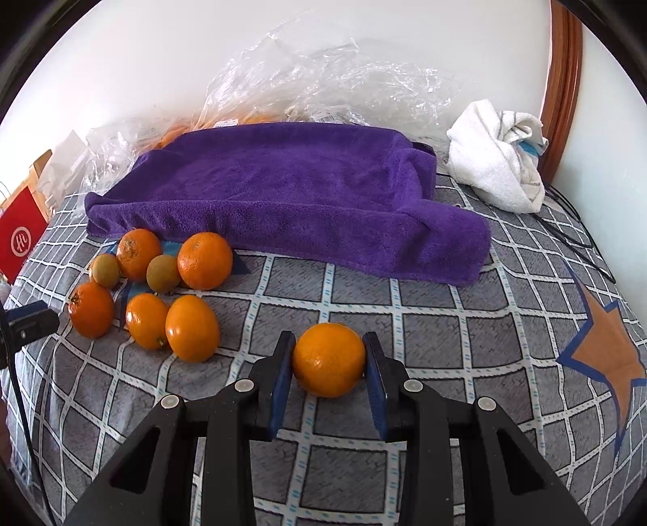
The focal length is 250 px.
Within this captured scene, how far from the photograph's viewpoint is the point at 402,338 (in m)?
0.133

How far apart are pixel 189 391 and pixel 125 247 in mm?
118

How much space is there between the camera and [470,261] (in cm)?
14.7

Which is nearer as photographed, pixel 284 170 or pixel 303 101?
pixel 284 170

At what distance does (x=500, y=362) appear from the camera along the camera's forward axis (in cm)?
11.7

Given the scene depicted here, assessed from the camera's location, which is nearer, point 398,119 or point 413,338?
point 413,338

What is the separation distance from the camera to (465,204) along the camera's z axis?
0.215m

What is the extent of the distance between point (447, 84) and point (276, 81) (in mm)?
286

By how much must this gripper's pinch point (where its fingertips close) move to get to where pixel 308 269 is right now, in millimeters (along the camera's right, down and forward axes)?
(-14, -40, 37)

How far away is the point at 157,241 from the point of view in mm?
161

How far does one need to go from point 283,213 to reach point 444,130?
1.132 feet

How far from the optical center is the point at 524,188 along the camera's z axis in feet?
0.663

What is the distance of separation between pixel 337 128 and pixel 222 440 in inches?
13.22

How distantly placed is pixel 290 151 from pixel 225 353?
0.871ft

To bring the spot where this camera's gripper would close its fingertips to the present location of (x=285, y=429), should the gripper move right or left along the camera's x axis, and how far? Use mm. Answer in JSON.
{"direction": "left", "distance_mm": 21}

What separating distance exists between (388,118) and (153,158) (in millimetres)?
360

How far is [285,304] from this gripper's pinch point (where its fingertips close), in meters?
0.038

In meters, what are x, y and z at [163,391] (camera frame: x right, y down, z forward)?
(-0.093, 0.065, 0.107)

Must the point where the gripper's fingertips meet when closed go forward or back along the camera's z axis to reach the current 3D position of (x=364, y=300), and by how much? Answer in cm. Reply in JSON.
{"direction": "forward", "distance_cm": 2.1}

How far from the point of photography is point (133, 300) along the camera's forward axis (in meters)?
0.119

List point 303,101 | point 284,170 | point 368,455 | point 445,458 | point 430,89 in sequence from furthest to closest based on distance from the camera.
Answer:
1. point 303,101
2. point 430,89
3. point 284,170
4. point 368,455
5. point 445,458

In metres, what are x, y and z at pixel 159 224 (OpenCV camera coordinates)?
(-0.146, -0.044, 0.176)

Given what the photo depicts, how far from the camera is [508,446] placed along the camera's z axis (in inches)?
1.75

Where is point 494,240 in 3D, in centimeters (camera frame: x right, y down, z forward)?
(15.0, -3.2, 18.7)

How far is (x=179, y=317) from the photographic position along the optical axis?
11.3 cm

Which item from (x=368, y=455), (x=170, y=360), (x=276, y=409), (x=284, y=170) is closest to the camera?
(x=276, y=409)

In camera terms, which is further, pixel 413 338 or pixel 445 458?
pixel 413 338
